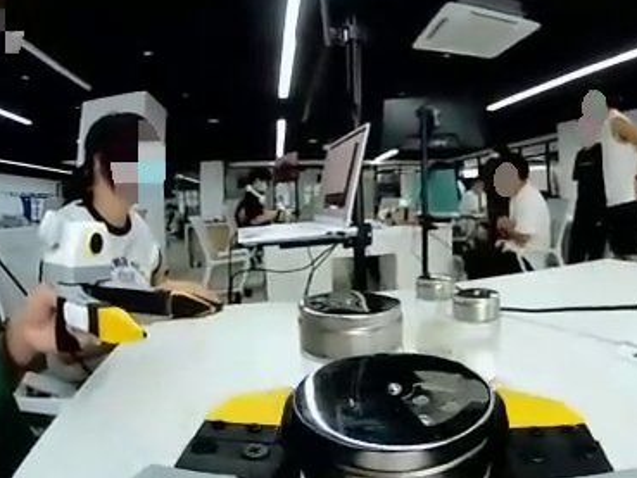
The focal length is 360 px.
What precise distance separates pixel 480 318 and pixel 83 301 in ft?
1.168

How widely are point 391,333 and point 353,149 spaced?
0.750 metres

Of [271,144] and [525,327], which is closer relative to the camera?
[525,327]

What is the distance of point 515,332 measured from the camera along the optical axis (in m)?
0.422

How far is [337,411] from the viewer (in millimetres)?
87

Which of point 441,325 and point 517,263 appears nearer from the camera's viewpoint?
point 441,325

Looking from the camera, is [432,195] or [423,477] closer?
[423,477]

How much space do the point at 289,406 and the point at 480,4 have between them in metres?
3.060

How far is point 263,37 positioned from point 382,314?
147.03 inches

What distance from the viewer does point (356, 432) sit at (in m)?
0.078

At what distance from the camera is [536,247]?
193.1 centimetres

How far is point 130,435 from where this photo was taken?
0.782 feet

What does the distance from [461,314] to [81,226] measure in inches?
15.10

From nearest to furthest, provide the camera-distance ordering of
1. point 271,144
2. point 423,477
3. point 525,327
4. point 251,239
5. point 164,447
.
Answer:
point 423,477, point 164,447, point 525,327, point 251,239, point 271,144

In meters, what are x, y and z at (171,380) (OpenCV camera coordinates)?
(-0.162, 0.147, 0.348)

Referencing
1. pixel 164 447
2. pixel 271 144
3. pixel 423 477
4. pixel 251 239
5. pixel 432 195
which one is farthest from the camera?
pixel 271 144

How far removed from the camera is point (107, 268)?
36.4 centimetres

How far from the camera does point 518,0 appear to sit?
7.442 ft

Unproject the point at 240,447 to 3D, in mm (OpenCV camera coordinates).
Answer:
(-20, 47, 73)

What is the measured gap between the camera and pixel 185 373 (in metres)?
0.369

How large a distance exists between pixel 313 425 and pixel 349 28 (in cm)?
105.9

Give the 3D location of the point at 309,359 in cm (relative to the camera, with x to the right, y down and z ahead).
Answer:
(-0.6, 6.0, 17.6)

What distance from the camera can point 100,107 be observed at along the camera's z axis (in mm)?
3392
